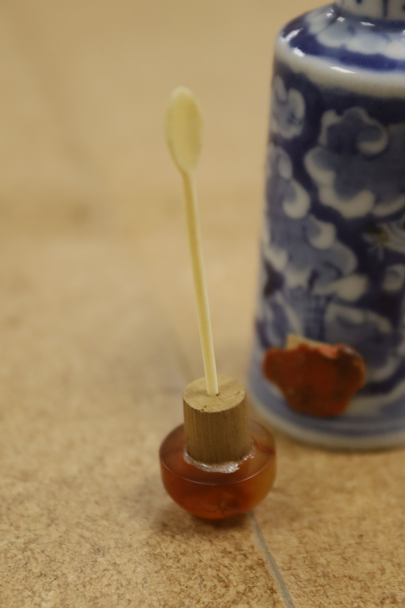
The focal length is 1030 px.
(1) Estimate the distance between the camera and the thin spoon handle.
1: 25.5 cm 2: 9.3 cm 3: 15.4 cm
Solution: 3: 15.4 cm
(2) Next, the distance between the orange ceramic shard located at (316, 376) and the amber colored bead located at (215, 483).
1: 1.1 cm 2: 3.3 cm 3: 1.9 cm 4: 0.7 cm
Solution: 2: 3.3 cm
(3) Is it the amber colored bead located at (215, 483) or the point at (131, 453) that's closer to the camera?
1: the amber colored bead located at (215, 483) 2: the point at (131, 453)
Solution: 1: the amber colored bead located at (215, 483)
(4) Guess how far the cream colored spatula is from the lens.
1: 67.0 cm 2: 24.3 cm 3: 40.4 cm 4: 14.7 cm
Solution: 4: 14.7 cm
(5) How far is the cream colored spatula located at (187, 164) from the point at (283, 330)?
1: 5.1 cm 2: 2.5 cm
Solution: 1: 5.1 cm
(6) The point at (173, 466) — depth?
1: 8.1 cm 2: 33.3 cm 3: 16.4 cm 4: 67.4 cm
Solution: 3: 16.4 cm
(7) Tell me how far it is between the wooden peg located at (216, 422) and the thin spoon handle located at (200, 282).
Solution: 2.2 cm
